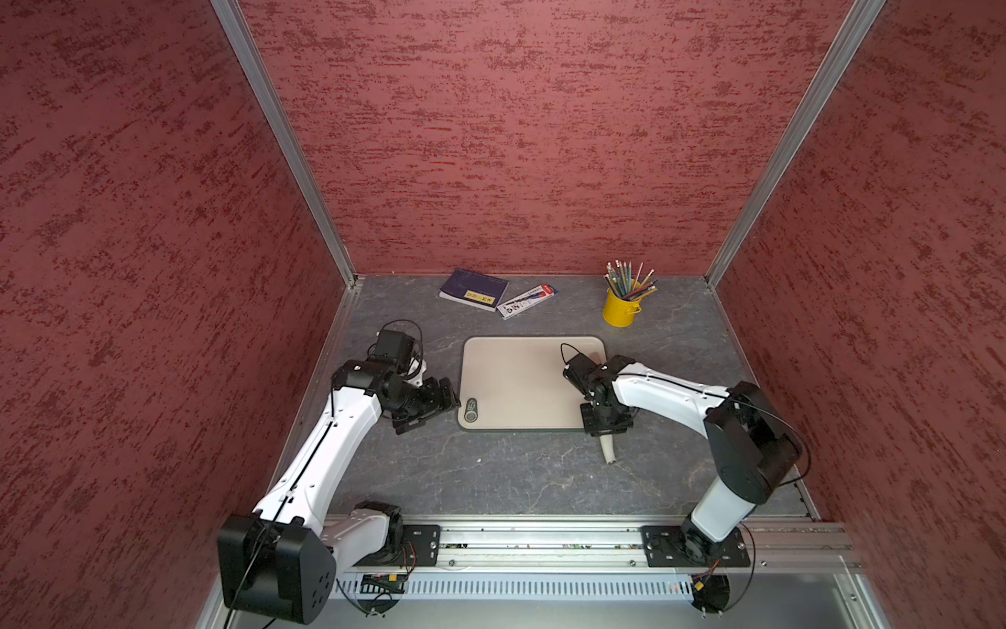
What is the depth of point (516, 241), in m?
1.17
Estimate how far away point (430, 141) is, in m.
0.92
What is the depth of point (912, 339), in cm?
64.5
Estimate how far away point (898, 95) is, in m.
0.67
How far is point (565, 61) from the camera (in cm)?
78.6
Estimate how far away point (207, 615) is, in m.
0.69
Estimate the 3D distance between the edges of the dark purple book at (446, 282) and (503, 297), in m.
0.19
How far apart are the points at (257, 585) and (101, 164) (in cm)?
57.7
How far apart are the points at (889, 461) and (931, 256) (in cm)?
36.4
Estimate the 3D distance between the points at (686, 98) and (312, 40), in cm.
79.7
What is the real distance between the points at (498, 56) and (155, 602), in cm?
112.7
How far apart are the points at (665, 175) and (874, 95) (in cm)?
39.9
